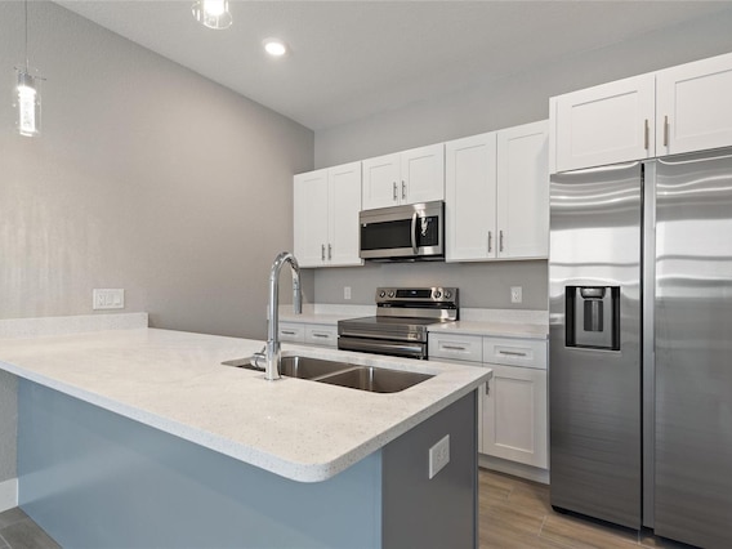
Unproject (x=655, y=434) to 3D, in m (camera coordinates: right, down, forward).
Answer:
(1.35, 0.75, 1.90)

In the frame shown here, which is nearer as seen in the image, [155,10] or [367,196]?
[155,10]

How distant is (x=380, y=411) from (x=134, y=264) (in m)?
2.36

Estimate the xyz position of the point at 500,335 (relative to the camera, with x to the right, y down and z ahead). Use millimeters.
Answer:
(831, 378, 2516)

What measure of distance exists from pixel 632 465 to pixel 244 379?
6.21 ft

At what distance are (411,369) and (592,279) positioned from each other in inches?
47.1

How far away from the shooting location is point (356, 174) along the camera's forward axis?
3.55m

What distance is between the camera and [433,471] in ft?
3.62

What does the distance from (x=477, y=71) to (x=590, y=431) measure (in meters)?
2.55

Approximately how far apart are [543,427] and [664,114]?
1.77m

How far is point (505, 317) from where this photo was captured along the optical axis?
3078mm

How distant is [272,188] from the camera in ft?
12.3

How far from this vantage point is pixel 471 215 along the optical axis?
2973 mm

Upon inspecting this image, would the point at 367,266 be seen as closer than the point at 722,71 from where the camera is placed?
No

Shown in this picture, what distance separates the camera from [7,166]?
2125mm

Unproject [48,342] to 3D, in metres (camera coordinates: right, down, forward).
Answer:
(-1.56, 0.33, 2.00)

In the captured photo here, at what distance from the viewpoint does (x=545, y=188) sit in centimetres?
264

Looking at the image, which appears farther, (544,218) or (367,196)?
(367,196)

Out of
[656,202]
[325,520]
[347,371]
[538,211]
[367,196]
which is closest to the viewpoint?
[325,520]

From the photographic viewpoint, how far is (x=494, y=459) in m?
2.67

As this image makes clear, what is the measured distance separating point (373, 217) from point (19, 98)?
2.31 metres

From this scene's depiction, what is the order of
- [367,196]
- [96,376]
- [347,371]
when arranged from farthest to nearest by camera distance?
[367,196]
[347,371]
[96,376]

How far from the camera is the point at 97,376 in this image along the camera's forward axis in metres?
1.29
